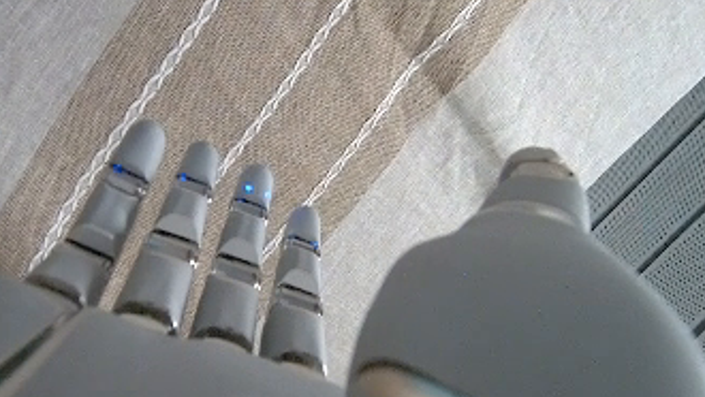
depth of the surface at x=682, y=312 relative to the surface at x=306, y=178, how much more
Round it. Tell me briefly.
The surface at x=682, y=312 sits deeper in the scene than the surface at x=306, y=178, by 67cm.

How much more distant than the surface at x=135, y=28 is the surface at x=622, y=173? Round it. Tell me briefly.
Along the optical axis, the surface at x=622, y=173 is offset behind the surface at x=135, y=28 by 108cm.

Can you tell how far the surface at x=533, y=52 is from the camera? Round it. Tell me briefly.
The surface at x=533, y=52 lies at roughly 61cm from the camera.

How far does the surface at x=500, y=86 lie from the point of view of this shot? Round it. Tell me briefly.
The surface at x=500, y=86 sits 61cm from the camera.

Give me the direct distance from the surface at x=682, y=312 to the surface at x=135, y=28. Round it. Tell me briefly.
The distance of the surface at x=682, y=312 from the surface at x=135, y=28 is about 133cm.

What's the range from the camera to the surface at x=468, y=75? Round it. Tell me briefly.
The depth of the surface at x=468, y=75 is 59cm.

